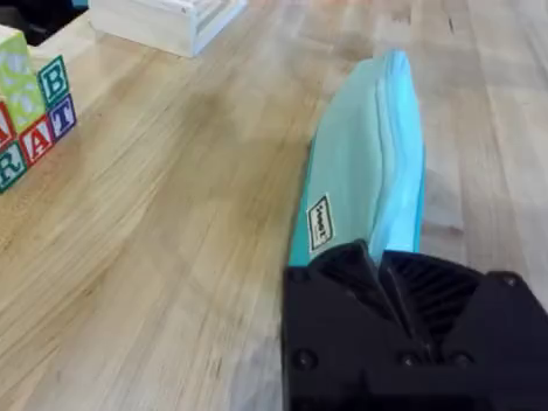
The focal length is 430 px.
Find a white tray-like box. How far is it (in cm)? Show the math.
Position in the image: (174, 25)
Opposite edges: (96, 28), (222, 28)
Apparent size = 222 - 96 = 126 px
True size ≈ 13.0 cm
Distance from the camera = focal length * true size / apparent size = 430 * 13.0 / 126 = 44.4 cm
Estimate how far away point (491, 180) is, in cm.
37.5
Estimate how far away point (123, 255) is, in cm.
26.6
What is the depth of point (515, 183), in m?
0.377
